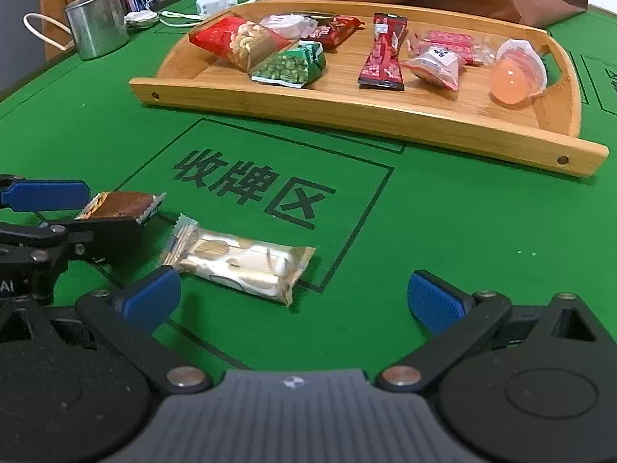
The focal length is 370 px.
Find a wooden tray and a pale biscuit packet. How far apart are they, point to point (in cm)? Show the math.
Wooden tray: pixel (349, 113), depth ≈ 23.6 cm
Pale biscuit packet: pixel (240, 264), depth ≈ 16.1 cm
Gap in the image plane ≈ 10.1 cm
Depth gap = 23.6 - 16.1 = 7.5 cm
Total distance = sqrt(gap in the image plane^2 + depth gap^2) = sqrt(10.1^2 + 7.5^2) = 12.6 cm
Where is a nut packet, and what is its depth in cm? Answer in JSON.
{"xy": [121, 207], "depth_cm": 17.9}
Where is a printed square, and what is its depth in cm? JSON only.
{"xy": [250, 192], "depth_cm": 21.8}
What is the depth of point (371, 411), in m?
0.048
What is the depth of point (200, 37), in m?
0.321
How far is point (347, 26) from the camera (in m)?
0.361
